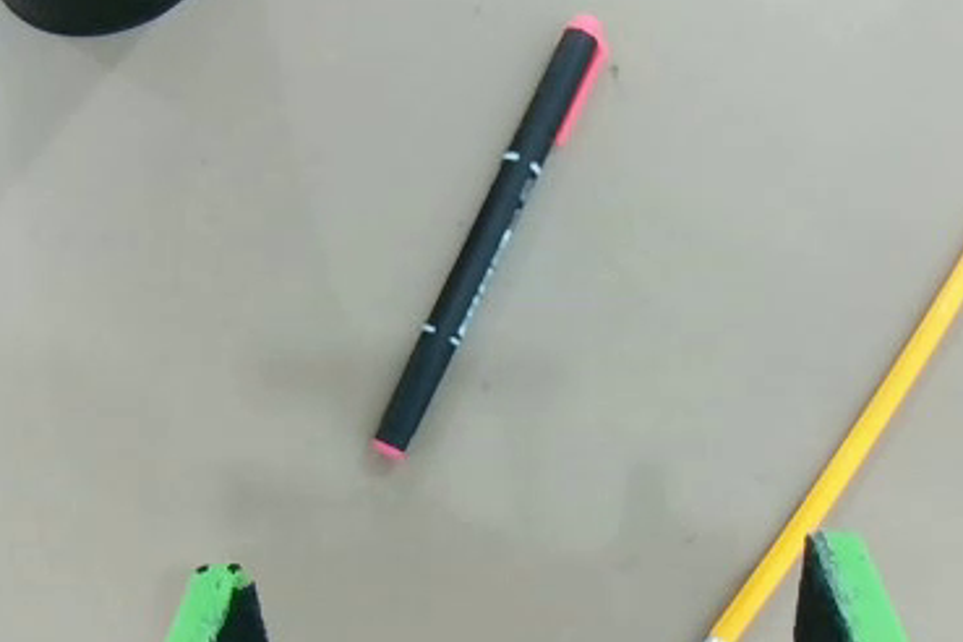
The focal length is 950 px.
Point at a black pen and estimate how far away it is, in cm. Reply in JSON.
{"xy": [580, 53], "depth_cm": 25.1}
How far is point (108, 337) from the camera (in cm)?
23.6
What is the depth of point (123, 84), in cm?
24.2
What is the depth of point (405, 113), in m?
0.253
